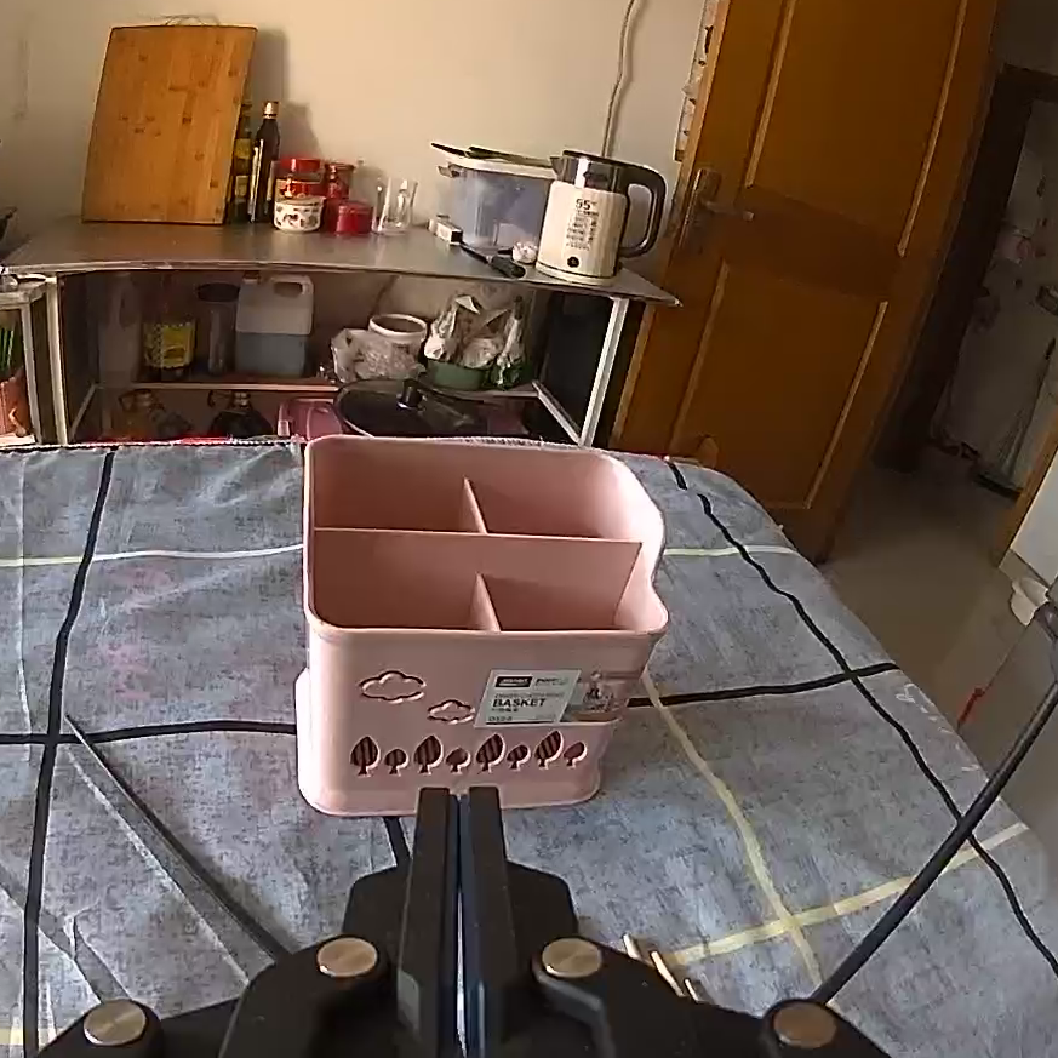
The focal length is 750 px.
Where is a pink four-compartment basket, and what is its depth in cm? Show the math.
Location: (376, 739)
Endpoints: (303, 624), (662, 638)
Size in the image = sqrt((662 - 303)**2 + (638 - 624)**2) = 359 px
Physical size ~ 14.3 cm
Distance = focal length * physical size / size in the image = 750 * 14.3 / 359 = 29.9 cm
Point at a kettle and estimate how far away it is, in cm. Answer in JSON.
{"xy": [594, 224], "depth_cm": 116.5}
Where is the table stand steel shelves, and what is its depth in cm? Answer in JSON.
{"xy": [339, 261], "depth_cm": 114.5}
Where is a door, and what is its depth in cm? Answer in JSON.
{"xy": [824, 170], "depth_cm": 125.2}
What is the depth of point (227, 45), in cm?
110.9
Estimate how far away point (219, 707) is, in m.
0.367
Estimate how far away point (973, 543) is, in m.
2.556
